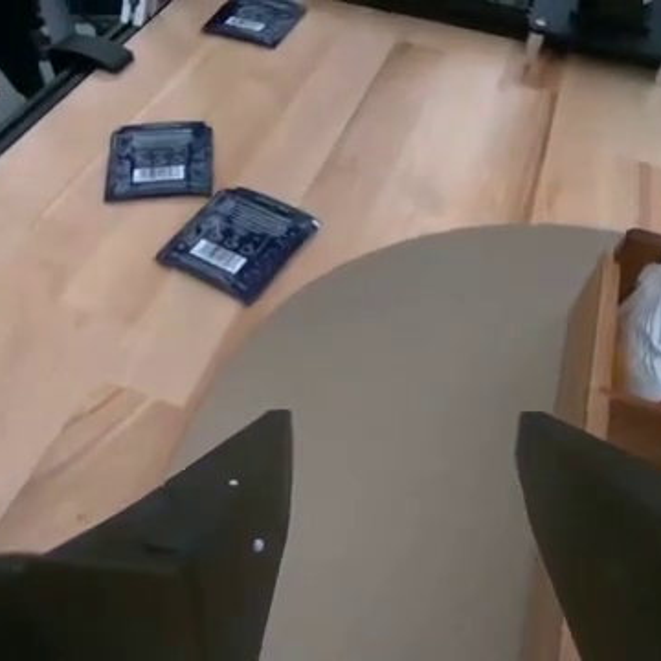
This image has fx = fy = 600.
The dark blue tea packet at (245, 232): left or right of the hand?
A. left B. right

A

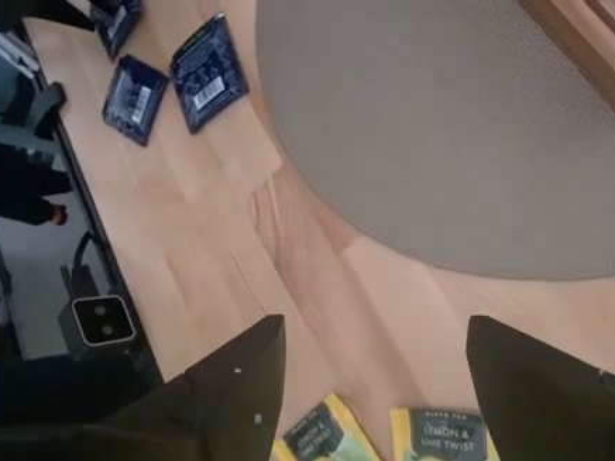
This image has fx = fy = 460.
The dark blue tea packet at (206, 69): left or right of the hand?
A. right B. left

B

